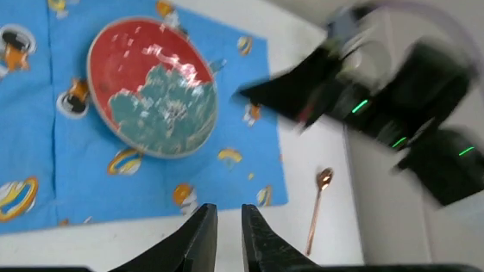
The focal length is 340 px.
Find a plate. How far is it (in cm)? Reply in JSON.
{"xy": [154, 88], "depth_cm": 51.2}
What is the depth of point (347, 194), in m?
0.866
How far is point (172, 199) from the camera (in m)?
0.508
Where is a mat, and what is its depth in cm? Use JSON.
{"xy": [251, 178], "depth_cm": 63.2}
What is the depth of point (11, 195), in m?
0.369
